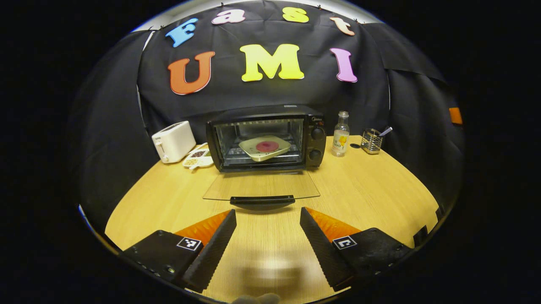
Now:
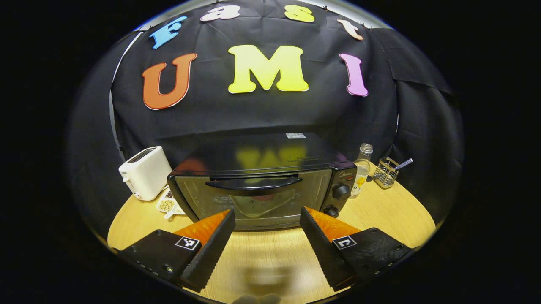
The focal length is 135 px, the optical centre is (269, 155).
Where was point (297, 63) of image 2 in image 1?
[294, 58]
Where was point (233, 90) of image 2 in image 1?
[245, 79]
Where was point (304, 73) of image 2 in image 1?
[301, 65]
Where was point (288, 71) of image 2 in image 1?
[287, 64]
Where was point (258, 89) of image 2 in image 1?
[265, 78]
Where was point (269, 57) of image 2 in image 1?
[271, 54]
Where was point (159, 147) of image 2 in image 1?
[186, 122]
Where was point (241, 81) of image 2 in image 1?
[251, 72]
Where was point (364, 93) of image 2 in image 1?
[353, 79]
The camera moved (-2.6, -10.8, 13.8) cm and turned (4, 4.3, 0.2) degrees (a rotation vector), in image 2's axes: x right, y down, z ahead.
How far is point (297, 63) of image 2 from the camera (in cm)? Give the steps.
Match in image 1: (294, 58)
Lens distortion: too large to triangulate
Depth ≈ 42.5 cm
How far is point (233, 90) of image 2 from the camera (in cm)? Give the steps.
Match in image 1: (245, 79)
Lens distortion: too large to triangulate
Depth ≈ 44.0 cm
